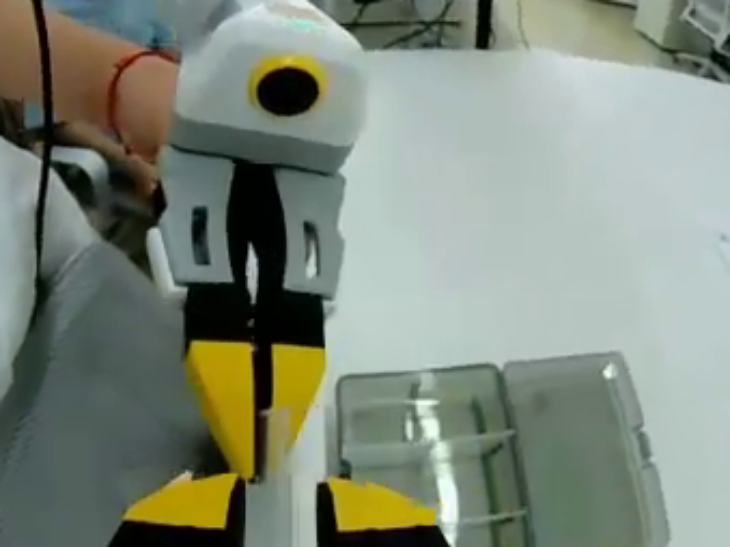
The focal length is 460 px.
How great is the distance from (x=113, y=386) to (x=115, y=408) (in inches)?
0.58

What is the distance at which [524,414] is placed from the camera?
300mm

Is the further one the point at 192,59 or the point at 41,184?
the point at 41,184

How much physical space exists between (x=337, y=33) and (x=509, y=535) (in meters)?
0.298

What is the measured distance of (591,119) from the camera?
608 mm

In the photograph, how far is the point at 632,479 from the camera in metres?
0.270

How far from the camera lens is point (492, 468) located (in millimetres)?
298

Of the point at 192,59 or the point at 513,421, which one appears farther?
the point at 513,421

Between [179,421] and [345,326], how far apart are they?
0.510 feet

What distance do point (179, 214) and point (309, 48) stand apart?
77 mm

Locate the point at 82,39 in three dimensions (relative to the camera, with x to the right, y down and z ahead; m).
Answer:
(-0.175, -0.155, 0.225)

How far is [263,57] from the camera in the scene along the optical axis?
0.139 metres

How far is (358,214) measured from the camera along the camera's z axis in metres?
0.468

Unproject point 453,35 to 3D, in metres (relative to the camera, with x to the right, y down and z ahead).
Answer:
(0.532, -1.290, 2.240)

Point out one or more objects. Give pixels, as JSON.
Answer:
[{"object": "clear divider", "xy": [272, 530]}]

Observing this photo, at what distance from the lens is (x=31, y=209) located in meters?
0.191

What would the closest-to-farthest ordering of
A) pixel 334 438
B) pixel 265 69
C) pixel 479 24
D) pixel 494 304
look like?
pixel 265 69, pixel 334 438, pixel 494 304, pixel 479 24

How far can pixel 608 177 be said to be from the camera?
51.7 centimetres
